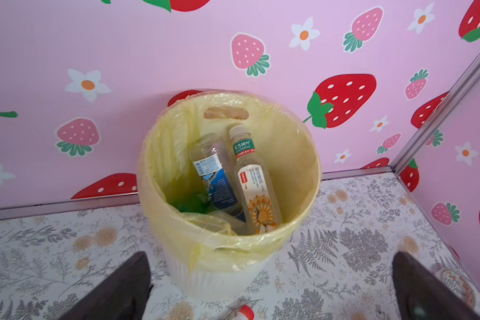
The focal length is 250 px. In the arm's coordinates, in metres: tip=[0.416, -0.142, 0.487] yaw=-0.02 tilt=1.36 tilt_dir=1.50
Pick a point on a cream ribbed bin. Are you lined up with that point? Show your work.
Cream ribbed bin: pixel (224, 270)
Where the gripper would land, going straight down: below the picture
Error right in the picture ~ -0.005 m
Error up in the picture ~ 0.094 m
Picture right, in the arm's axes = (cos(yaw), sin(yaw)) = (cos(-0.02), sin(-0.02)) = (1.000, -0.020)
Picture up, in the arm's axes = (-sin(yaw), cos(yaw)) = (0.020, 1.000)
Move = error right * picture right + error up * picture up = -0.005 * (1.000, -0.020) + 0.094 * (0.020, 1.000) = (-0.003, 0.094) m
Target = tip + move = (0.416, -0.142) + (-0.003, 0.094) = (0.413, -0.048) m
Distance to move = sqrt((-0.003)**2 + 0.094**2) = 0.094 m
Lined up (within 0.02 m)? 0.094 >= 0.02, so no
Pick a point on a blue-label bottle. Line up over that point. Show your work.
Blue-label bottle: pixel (214, 176)
Where the gripper would land, going straight down: below the picture
Error right in the picture ~ -0.043 m
Error up in the picture ~ 0.260 m
Picture right, in the arm's axes = (cos(yaw), sin(yaw)) = (cos(-0.02), sin(-0.02)) = (1.000, -0.020)
Picture up, in the arm's axes = (-sin(yaw), cos(yaw)) = (0.020, 1.000)
Move = error right * picture right + error up * picture up = -0.043 * (1.000, -0.020) + 0.260 * (0.020, 1.000) = (-0.038, 0.261) m
Target = tip + move = (0.416, -0.142) + (-0.038, 0.261) = (0.378, 0.119) m
Distance to move = sqrt((-0.038)**2 + 0.261**2) = 0.264 m
Lined up before moving (within 0.02 m)? 0.264 >= 0.02, so no
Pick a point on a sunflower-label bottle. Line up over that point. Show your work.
Sunflower-label bottle: pixel (257, 182)
Where the gripper would land, going straight down: below the picture
Error right in the picture ~ 0.033 m
Error up in the picture ~ 0.242 m
Picture right, in the arm's axes = (cos(yaw), sin(yaw)) = (cos(-0.02), sin(-0.02)) = (1.000, -0.020)
Picture up, in the arm's axes = (-sin(yaw), cos(yaw)) = (0.020, 1.000)
Move = error right * picture right + error up * picture up = 0.033 * (1.000, -0.020) + 0.242 * (0.020, 1.000) = (0.038, 0.241) m
Target = tip + move = (0.416, -0.142) + (0.038, 0.241) = (0.454, 0.099) m
Distance to move = sqrt(0.038**2 + 0.241**2) = 0.244 m
Lined up before moving (within 0.02 m)? 0.244 >= 0.02, so no
